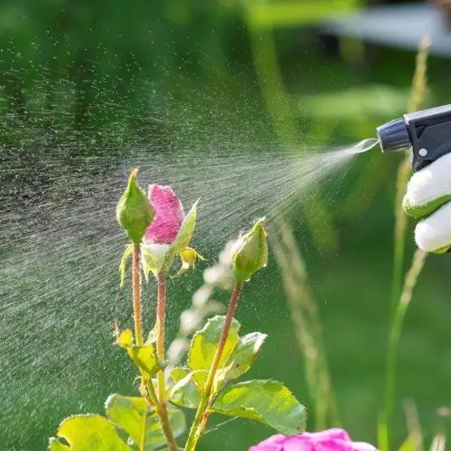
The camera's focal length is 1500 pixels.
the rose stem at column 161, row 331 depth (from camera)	28 inches
